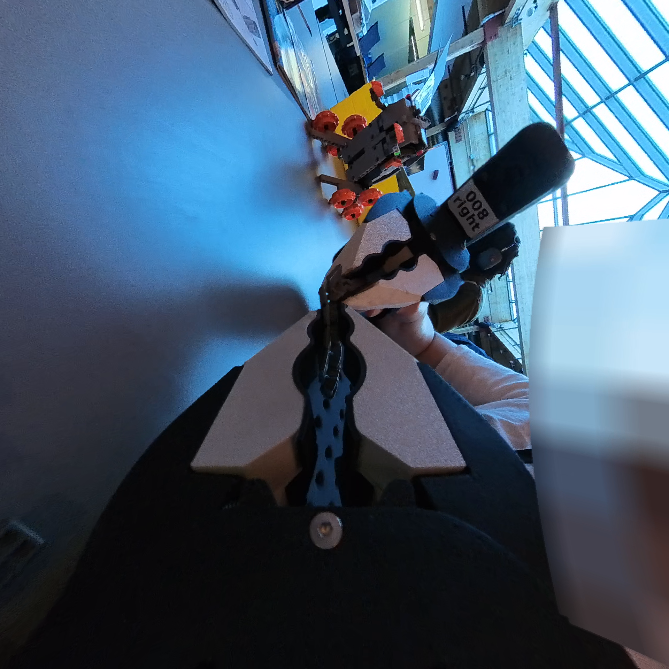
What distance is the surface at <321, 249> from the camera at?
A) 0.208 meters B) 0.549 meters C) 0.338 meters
C) 0.338 meters
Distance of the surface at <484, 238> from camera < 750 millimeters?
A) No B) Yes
B) Yes
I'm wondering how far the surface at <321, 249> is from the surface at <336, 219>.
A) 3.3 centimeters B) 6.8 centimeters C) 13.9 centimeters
C) 13.9 centimeters
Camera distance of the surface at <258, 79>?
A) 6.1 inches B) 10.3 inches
B) 10.3 inches
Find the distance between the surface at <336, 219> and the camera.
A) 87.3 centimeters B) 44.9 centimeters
B) 44.9 centimeters
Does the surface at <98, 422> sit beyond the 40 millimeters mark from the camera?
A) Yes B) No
A) Yes
